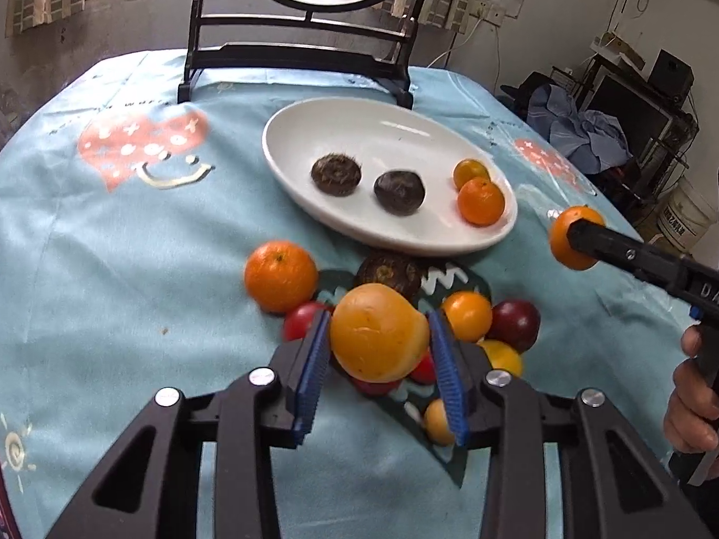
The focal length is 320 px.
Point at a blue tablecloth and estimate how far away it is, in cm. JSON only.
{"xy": [115, 268], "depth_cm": 16.4}
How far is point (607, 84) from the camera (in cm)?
116.5
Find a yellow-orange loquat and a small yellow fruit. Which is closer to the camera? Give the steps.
Yellow-orange loquat: at (379, 339), depth ≈ 10.5 cm
Small yellow fruit: at (470, 171), depth ≈ 31.9 cm
Depths: 10.5 < 31.9
Answer: yellow-orange loquat
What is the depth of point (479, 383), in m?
0.079
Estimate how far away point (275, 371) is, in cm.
7.7
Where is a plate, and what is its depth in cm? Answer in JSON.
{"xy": [295, 132], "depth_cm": 31.1}
